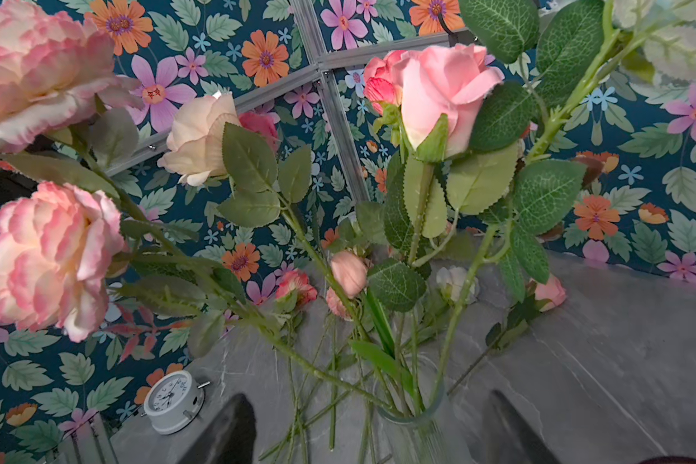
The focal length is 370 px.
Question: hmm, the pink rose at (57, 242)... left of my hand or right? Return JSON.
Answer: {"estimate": "left"}

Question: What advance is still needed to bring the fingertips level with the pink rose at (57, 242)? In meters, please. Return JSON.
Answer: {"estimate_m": 0.071}

